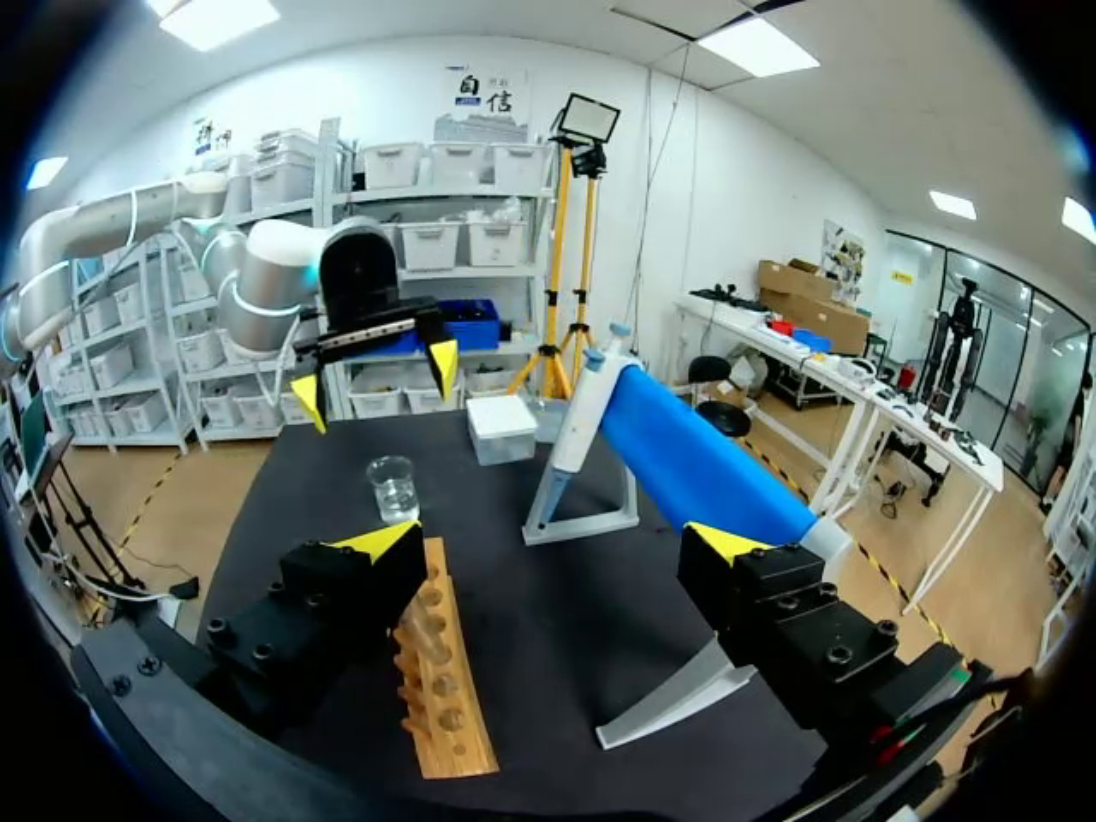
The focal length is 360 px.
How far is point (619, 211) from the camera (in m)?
2.260
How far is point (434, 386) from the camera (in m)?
2.010
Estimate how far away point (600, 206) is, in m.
2.207
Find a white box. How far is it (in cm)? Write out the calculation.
Location: (500, 420)
Endpoints: (472, 434), (536, 423)
Size in pixels = √((536 − 472)² + (434 − 423)²) = 65 px
True size ≈ 11.0 cm
Distance from the camera = focal length × true size ÷ size in pixels = 360 × 11.0 ÷ 65 = 60.9 cm
